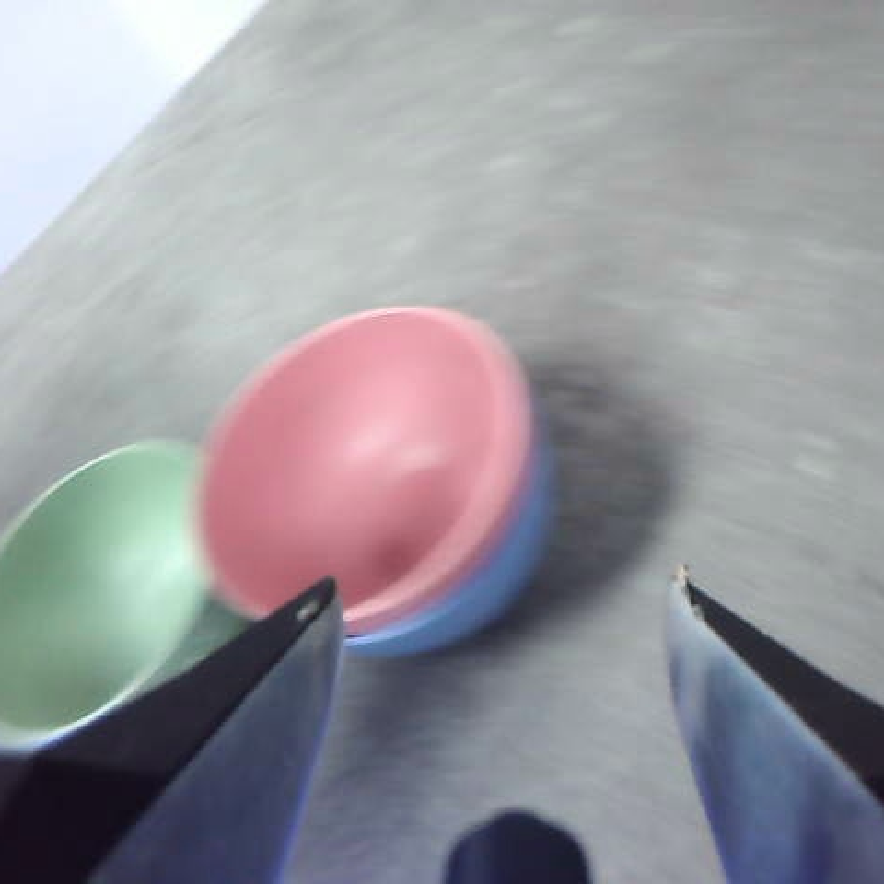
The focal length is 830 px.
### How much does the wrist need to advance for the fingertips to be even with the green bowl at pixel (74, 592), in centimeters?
26.4

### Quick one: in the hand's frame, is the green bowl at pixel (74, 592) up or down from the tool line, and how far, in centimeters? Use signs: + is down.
16.0

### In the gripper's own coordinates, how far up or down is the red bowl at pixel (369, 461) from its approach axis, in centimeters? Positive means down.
8.7

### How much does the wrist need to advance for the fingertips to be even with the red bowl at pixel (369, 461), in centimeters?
26.5

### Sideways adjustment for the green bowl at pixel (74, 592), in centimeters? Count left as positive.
22.4

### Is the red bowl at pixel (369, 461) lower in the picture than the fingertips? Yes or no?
no

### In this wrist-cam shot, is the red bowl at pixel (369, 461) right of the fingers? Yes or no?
no

